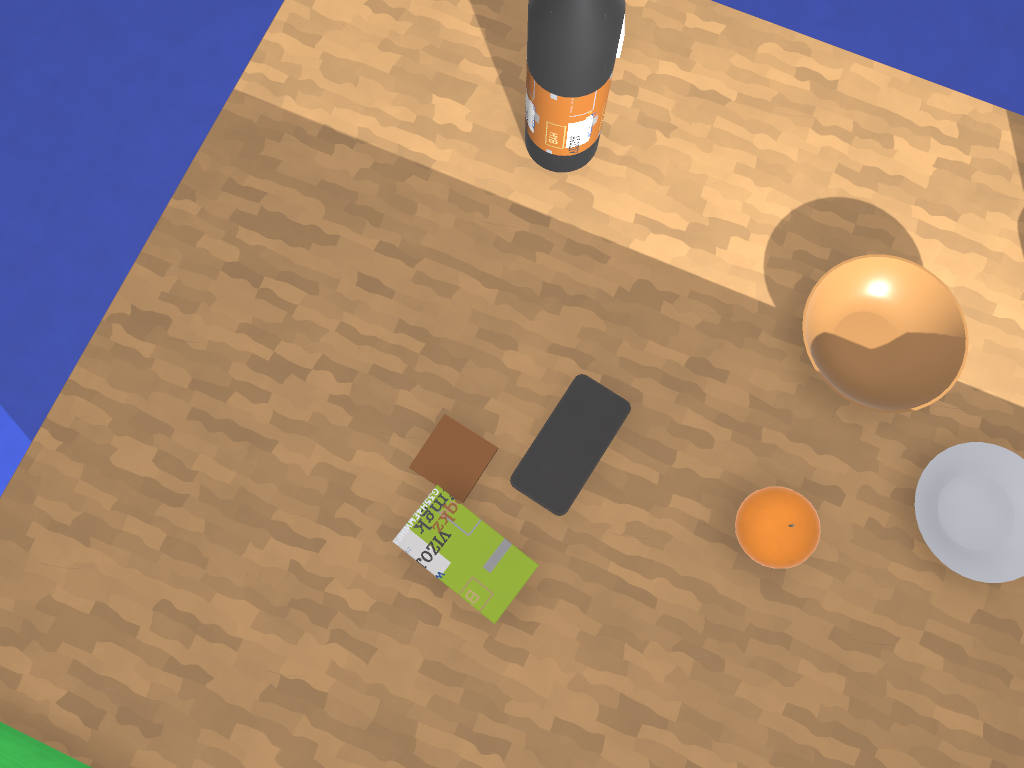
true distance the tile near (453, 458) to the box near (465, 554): 12 centimetres
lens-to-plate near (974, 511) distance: 84 centimetres
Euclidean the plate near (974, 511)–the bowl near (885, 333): 21 centimetres
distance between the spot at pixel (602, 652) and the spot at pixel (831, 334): 43 centimetres
